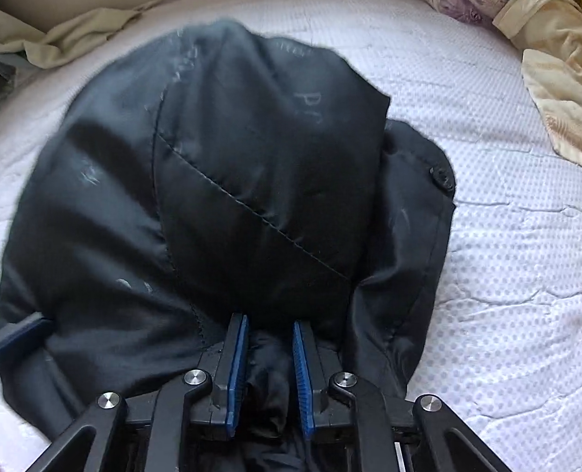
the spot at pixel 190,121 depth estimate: 0.102 m
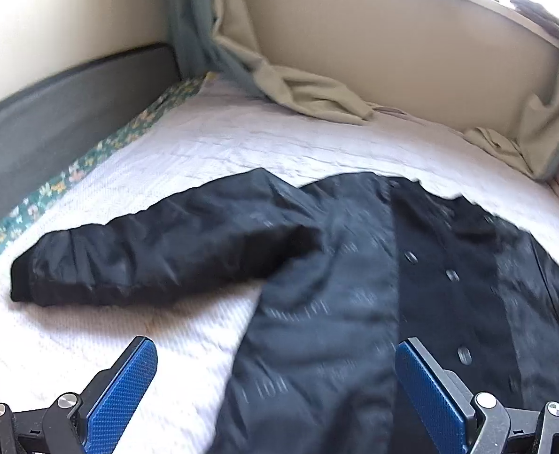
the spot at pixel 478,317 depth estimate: 0.296 m
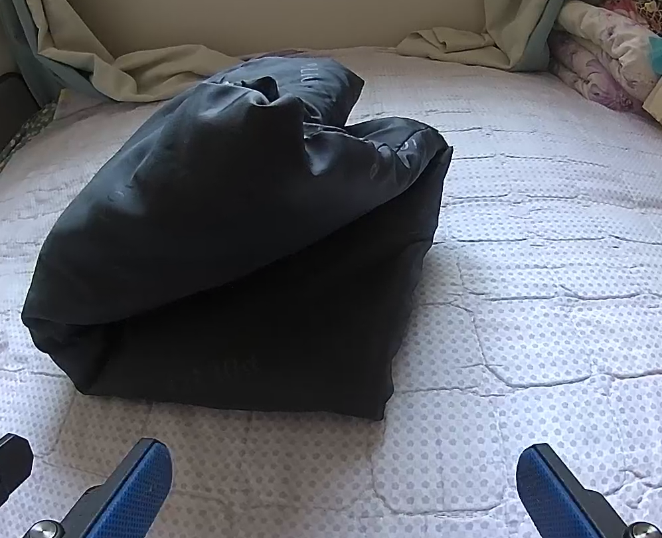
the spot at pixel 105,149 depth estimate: 0.676 m
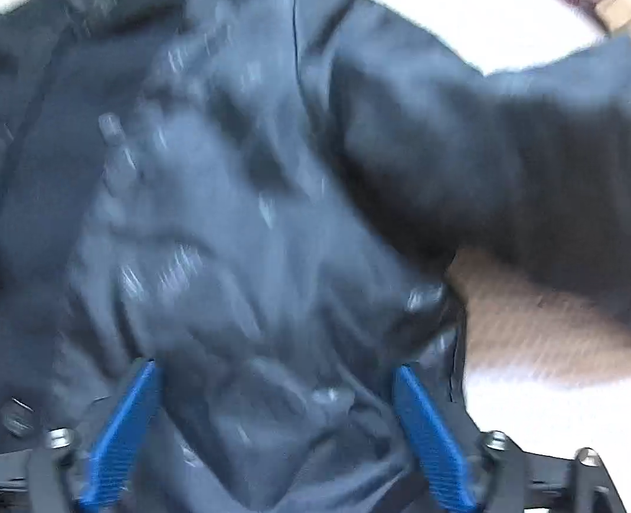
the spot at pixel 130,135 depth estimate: 0.176 m
